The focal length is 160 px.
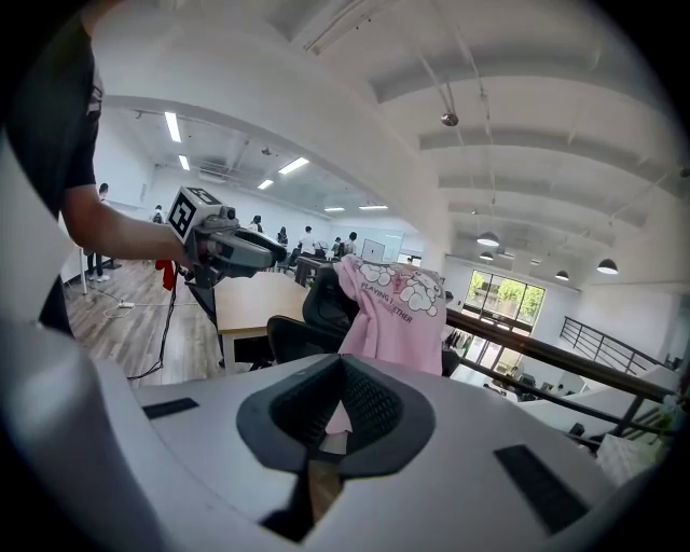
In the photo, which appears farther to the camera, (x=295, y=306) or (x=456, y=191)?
(x=456, y=191)

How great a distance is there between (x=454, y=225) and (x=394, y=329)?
730.1 cm

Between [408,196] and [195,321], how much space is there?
4262 millimetres

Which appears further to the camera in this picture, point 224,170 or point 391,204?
point 224,170

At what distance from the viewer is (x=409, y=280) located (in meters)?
0.219

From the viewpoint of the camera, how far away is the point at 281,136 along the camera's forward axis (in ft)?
4.325

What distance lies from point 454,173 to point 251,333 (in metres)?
4.967

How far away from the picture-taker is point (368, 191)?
8.227 ft

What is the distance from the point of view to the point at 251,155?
3.815 meters

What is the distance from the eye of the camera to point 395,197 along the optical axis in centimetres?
288.5

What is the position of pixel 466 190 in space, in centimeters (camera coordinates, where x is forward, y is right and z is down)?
(350.5, 332.7, -230.6)

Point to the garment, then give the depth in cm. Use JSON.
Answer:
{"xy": [394, 307], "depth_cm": 20.2}

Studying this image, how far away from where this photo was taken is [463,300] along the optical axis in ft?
21.840

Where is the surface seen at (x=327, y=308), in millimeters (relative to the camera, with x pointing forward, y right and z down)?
(386, -40, 82)

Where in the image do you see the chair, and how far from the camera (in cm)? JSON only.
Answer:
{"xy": [318, 307], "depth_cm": 38.5}

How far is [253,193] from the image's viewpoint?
514.7 cm

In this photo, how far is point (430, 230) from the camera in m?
4.396

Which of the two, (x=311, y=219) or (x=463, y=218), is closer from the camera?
(x=463, y=218)

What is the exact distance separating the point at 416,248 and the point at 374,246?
152.7cm
